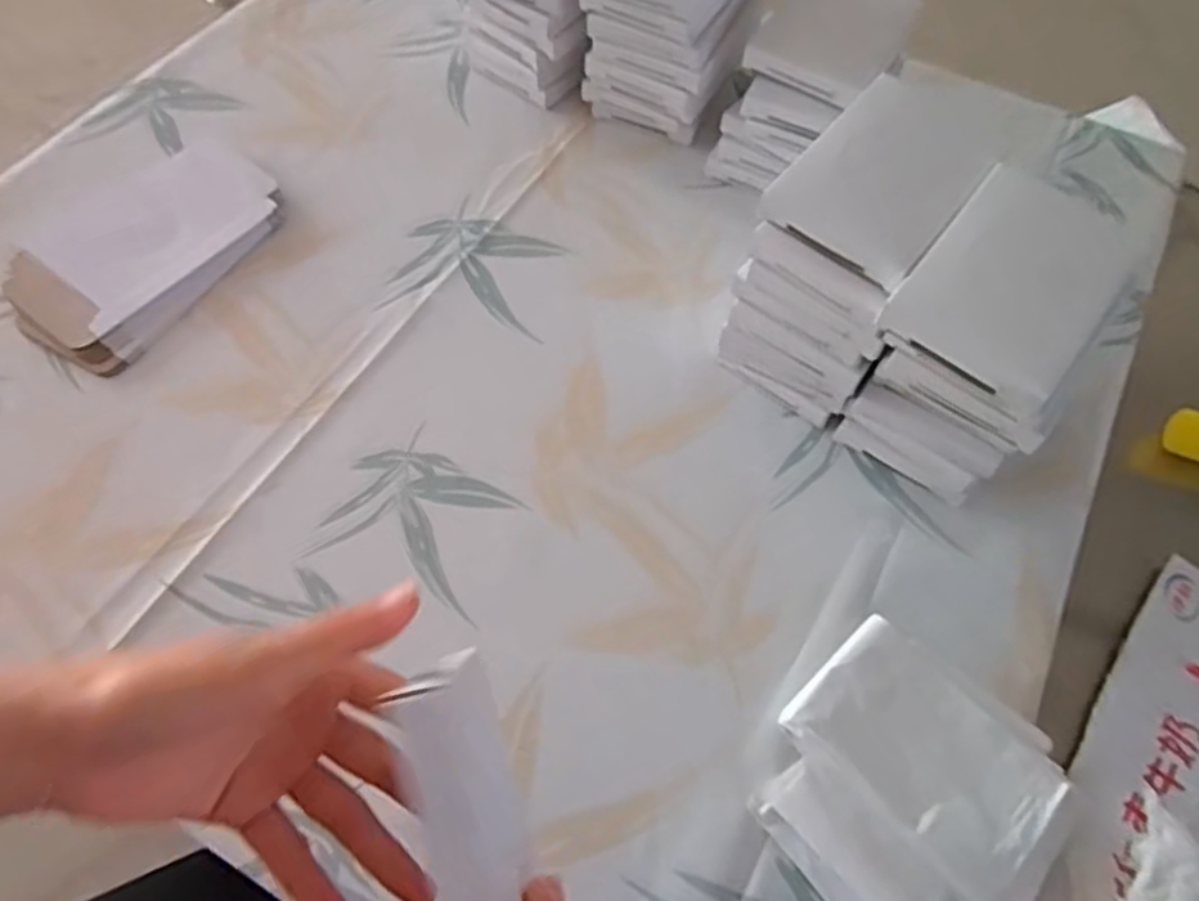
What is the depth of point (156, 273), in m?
0.57
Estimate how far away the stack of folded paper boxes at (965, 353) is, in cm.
47.0
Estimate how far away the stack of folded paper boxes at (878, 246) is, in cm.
49.9
